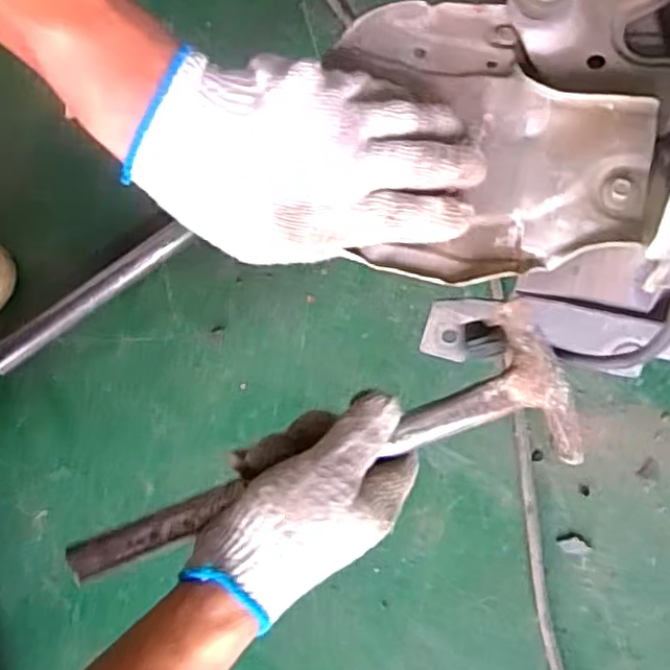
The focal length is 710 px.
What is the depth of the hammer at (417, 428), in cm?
40.3
